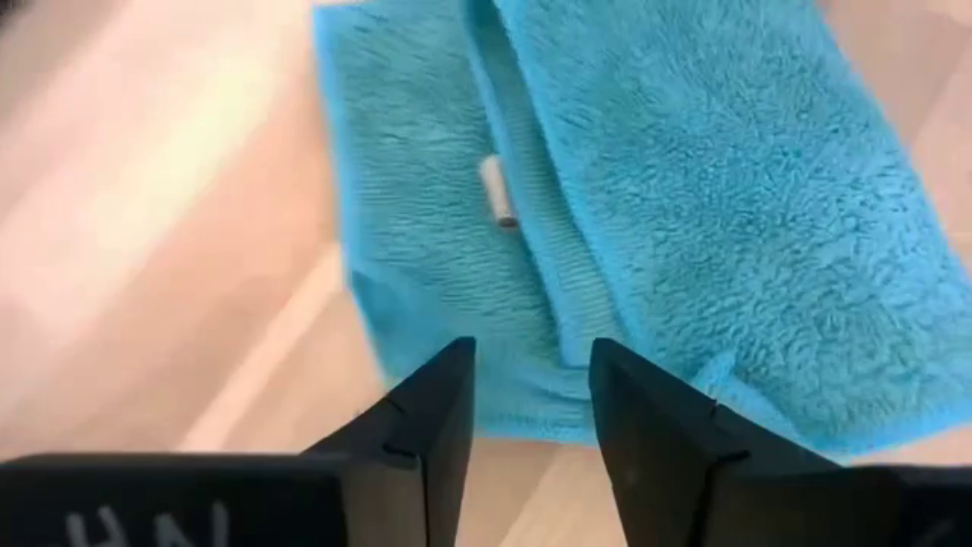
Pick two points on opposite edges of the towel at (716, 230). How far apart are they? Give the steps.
True span ≈ 17.3 cm
Endpoints: (342, 230), (942, 230)
Span in the image = 942 - 342 = 600 px
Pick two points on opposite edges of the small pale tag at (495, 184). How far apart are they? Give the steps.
True span ≈ 2.2 cm
Endpoints: (488, 155), (505, 226)
Span in the image = √((505 - 488)² + (226 - 155)²) = 73 px
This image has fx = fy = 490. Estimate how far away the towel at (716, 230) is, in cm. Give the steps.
Depth = focal length × true span / span in the image = 490 × 17.3 / 600 = 14.1 cm
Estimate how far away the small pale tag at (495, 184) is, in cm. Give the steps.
Depth = focal length × true span / span in the image = 490 × 2.2 / 73 = 14.8 cm
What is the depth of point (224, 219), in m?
0.150
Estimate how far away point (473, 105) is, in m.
0.149
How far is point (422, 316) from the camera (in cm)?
13.7
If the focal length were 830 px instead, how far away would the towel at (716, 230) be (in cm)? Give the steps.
Depth = focal length × true span / span in the image = 830 × 17.3 / 600 = 23.9 cm
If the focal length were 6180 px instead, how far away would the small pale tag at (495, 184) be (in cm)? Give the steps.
Depth = focal length × true span / span in the image = 6180 × 2.2 / 73 = 186.2 cm
